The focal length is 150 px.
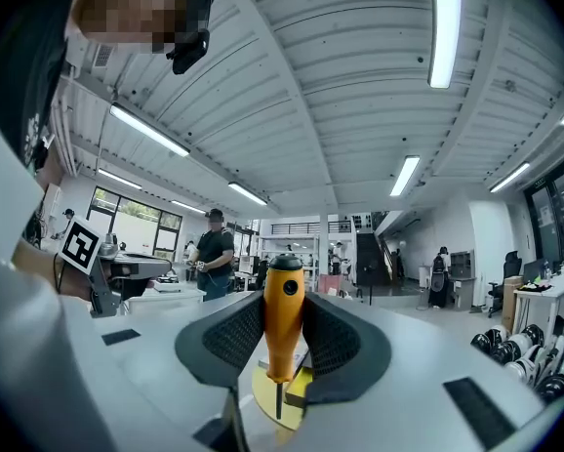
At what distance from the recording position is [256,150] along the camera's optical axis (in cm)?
238.2

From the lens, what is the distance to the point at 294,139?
2.050 m

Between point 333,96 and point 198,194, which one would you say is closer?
point 333,96

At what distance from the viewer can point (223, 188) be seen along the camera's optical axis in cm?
406.2

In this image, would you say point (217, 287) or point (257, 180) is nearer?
point (217, 287)

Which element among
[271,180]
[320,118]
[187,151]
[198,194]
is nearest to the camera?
[320,118]

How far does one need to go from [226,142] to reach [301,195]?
8.107 ft

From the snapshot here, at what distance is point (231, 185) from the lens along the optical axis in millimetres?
2886

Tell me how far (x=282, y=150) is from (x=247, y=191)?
1219mm

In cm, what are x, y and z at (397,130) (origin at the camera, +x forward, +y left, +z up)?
(151.8, -160.8, 132.3)

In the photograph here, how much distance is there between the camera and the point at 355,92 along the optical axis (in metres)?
1.178

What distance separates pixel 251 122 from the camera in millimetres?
1777

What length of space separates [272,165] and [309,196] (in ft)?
5.444

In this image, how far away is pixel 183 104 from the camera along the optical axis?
1401 mm

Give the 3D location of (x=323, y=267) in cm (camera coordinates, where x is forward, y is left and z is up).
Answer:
(406.9, -118.2, -120.3)

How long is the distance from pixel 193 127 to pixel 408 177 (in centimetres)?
344.0

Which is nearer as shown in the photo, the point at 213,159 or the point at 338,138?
the point at 338,138

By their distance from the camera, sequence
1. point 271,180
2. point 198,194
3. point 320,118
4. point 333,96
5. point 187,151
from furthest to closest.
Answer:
point 198,194 → point 271,180 → point 187,151 → point 320,118 → point 333,96

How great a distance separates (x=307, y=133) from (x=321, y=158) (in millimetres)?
555

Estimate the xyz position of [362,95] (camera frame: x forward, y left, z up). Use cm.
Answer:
(119.0, -89.5, 145.2)

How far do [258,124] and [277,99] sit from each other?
501 millimetres

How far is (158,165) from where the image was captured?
2.785 metres

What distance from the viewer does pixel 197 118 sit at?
65.39 inches
